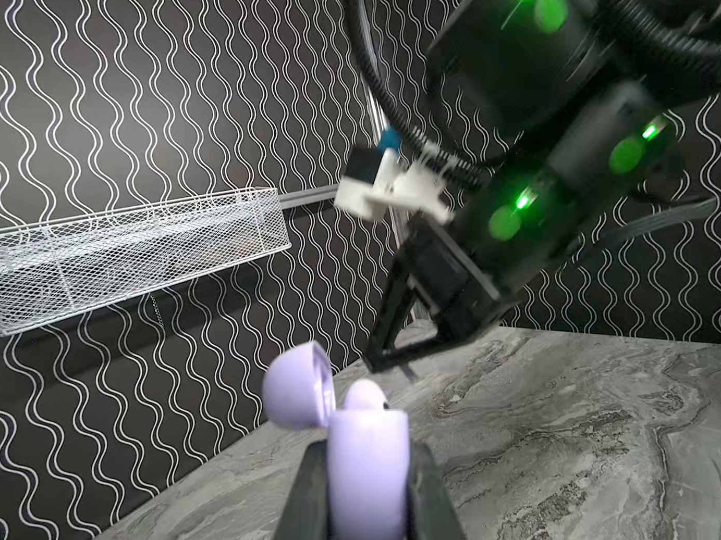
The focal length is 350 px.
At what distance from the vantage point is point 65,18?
1.866 feet

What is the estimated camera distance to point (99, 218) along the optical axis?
0.583 m

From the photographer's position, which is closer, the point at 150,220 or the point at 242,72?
the point at 150,220

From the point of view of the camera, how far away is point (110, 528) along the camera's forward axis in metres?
0.535

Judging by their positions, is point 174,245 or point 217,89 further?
point 217,89

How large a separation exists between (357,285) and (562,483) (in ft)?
2.057

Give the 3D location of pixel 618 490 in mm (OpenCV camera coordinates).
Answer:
(283, 225, 374)

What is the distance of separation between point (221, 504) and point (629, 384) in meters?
0.637

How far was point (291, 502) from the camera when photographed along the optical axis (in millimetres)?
75

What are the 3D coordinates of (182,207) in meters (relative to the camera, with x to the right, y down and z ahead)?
(-0.330, -0.110, 0.665)

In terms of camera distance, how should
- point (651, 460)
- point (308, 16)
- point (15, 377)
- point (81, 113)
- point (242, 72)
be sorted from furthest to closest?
point (308, 16), point (242, 72), point (81, 113), point (15, 377), point (651, 460)

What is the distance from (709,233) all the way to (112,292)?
91.9cm

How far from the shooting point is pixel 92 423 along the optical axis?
56.7cm

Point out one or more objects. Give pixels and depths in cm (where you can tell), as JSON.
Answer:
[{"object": "seated earbud", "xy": [363, 396]}, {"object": "lilac case", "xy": [368, 487], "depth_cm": 7.5}]

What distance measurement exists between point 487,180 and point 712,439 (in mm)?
463

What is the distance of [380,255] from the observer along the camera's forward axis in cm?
101.0

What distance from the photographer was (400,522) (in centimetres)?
7.6

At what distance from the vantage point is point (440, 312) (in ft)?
0.643
